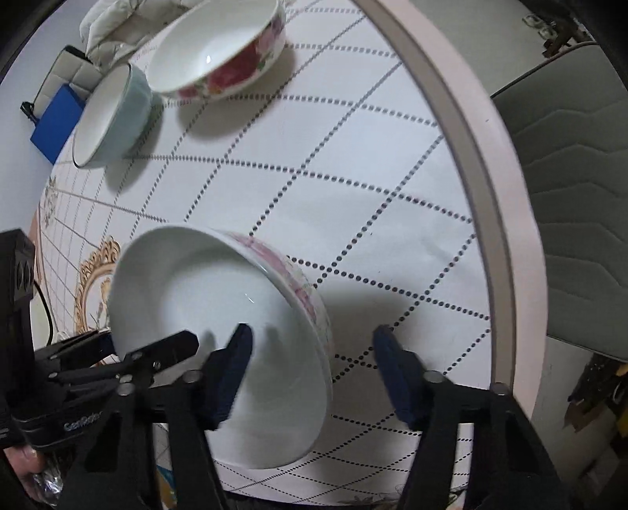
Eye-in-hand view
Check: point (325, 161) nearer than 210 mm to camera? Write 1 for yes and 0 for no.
1
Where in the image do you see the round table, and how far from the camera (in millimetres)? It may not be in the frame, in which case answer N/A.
(393, 165), 140 mm
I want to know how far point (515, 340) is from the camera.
About 129 mm.
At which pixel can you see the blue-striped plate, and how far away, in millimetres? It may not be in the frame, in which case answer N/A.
N/A
